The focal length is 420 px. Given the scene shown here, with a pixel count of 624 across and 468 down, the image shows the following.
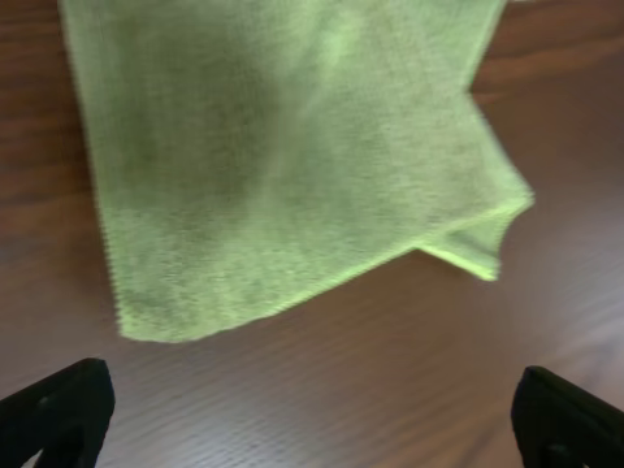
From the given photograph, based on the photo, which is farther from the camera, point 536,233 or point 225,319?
point 536,233

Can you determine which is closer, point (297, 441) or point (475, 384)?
point (297, 441)

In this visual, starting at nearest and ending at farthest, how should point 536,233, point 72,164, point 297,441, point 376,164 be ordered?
point 72,164 < point 297,441 < point 376,164 < point 536,233

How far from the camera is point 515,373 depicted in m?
0.251

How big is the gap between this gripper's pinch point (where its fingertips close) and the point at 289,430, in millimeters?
122

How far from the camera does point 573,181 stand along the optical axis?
27.6cm

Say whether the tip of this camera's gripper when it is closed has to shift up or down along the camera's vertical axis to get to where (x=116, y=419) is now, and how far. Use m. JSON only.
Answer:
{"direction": "down", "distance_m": 0.044}

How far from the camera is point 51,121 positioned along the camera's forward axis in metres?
0.173

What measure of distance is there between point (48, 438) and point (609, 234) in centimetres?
32.8

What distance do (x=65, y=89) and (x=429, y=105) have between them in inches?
6.92

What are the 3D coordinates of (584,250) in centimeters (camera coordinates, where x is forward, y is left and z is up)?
(27.6, -17.8, -1.1)

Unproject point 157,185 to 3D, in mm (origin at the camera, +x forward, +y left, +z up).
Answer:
(187, 68, 22)

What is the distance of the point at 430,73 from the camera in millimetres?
232

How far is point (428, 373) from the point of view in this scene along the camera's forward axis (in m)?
0.230

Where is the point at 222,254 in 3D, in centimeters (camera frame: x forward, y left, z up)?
(19.3, 4.1, -0.9)

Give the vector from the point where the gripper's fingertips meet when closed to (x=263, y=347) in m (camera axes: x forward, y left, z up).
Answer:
(0.104, 0.022, -0.020)

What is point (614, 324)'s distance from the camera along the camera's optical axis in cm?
28.2

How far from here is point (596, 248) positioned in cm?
28.0

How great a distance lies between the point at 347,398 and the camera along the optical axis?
0.697ft

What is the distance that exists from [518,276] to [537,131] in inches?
3.67

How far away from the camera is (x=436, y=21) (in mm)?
242

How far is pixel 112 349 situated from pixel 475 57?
0.251m

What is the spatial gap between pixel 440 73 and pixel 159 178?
0.521 feet

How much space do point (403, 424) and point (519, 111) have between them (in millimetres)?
199

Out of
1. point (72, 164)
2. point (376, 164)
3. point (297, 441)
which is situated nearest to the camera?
point (72, 164)

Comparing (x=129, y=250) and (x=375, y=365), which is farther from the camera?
(x=375, y=365)

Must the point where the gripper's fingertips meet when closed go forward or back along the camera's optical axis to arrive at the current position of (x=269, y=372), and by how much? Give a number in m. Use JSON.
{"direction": "forward", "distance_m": 0.104}
